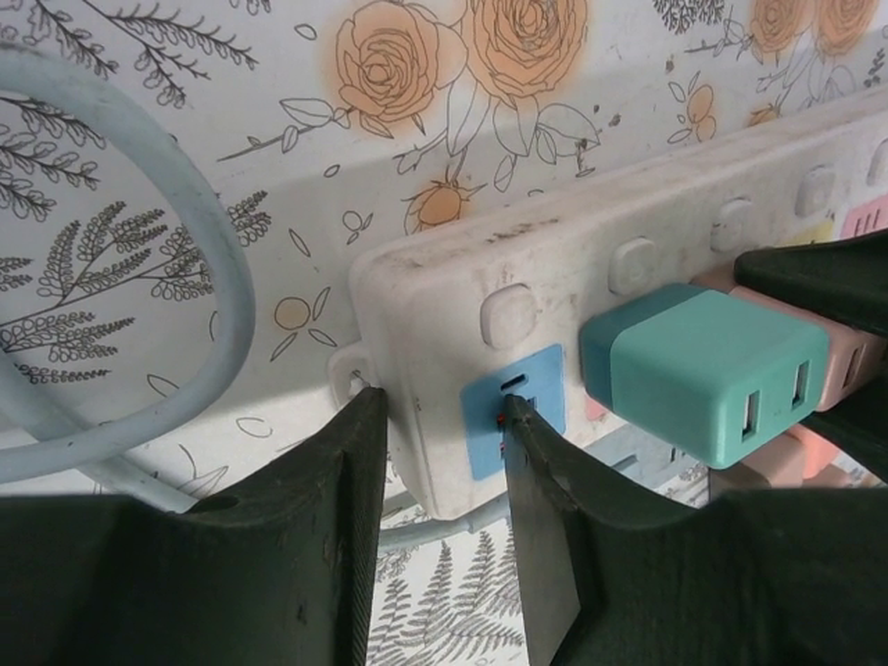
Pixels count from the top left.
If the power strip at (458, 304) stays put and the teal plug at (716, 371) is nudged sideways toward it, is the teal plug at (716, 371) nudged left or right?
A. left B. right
A
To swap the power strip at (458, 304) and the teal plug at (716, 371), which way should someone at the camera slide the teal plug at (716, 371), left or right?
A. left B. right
A
